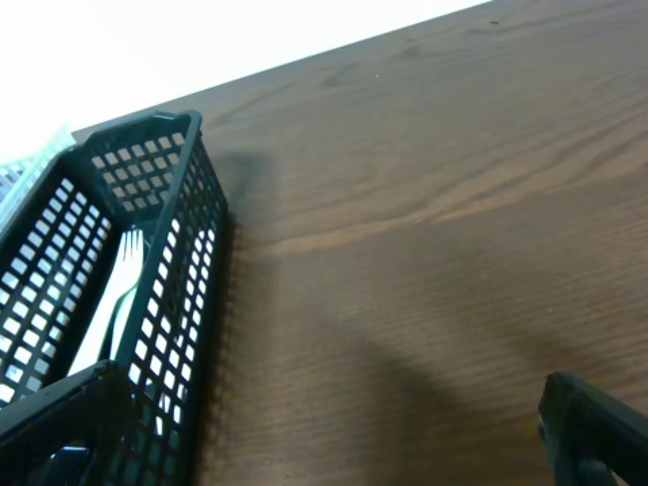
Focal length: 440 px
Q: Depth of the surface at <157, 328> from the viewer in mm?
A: 216 mm
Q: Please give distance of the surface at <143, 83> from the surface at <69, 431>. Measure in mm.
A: 577 mm
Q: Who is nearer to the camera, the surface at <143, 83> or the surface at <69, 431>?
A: the surface at <69, 431>
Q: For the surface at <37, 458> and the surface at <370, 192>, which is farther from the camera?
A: the surface at <370, 192>
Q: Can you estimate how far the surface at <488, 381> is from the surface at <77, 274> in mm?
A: 291 mm
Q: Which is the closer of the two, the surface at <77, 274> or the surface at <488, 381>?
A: the surface at <488, 381>
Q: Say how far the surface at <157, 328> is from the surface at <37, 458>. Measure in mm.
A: 151 mm
